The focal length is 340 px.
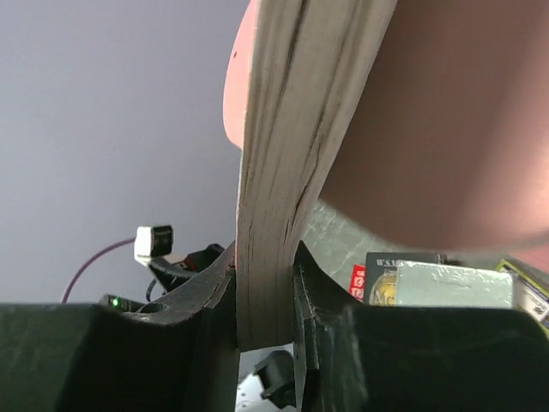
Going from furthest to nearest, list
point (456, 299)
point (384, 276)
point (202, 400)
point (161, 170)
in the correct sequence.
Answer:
1. point (161, 170)
2. point (384, 276)
3. point (456, 299)
4. point (202, 400)

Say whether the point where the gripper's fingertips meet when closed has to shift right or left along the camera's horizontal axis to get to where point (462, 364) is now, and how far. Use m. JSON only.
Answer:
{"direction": "right", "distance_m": 0.022}

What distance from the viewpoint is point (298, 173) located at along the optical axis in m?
0.095

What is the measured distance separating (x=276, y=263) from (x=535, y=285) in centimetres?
40.3

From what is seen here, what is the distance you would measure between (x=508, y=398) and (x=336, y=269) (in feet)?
2.309

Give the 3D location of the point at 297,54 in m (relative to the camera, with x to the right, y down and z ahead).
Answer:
(0.004, -0.035, 0.079)

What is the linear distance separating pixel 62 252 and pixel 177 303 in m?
0.728

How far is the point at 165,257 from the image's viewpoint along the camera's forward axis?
17.18 inches

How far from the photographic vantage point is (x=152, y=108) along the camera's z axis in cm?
66.7

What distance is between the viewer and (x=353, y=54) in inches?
3.21

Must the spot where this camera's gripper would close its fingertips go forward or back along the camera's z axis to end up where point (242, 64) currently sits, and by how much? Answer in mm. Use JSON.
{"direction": "forward", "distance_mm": 208}

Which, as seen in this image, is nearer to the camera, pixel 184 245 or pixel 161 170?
pixel 161 170

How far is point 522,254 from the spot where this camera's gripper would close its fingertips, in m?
0.210

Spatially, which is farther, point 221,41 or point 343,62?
point 221,41

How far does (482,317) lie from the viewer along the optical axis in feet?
0.108

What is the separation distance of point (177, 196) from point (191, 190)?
0.103 feet

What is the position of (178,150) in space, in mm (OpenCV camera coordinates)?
(-216, -113, 711)

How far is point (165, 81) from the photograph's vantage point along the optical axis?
0.663 meters

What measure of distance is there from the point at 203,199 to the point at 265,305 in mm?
672

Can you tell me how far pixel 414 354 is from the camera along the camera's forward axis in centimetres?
3.1

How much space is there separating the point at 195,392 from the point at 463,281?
1.434ft

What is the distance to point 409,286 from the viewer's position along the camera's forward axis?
0.479 meters

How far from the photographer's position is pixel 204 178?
2.466ft

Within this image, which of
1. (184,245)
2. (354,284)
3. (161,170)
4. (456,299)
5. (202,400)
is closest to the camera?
(202,400)

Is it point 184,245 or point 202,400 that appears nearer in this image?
point 202,400

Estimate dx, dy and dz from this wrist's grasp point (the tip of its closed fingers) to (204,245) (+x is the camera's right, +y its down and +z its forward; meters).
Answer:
(-0.176, 0.078, 0.647)

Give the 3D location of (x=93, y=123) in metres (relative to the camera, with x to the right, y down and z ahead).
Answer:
(-0.355, -0.153, 0.630)
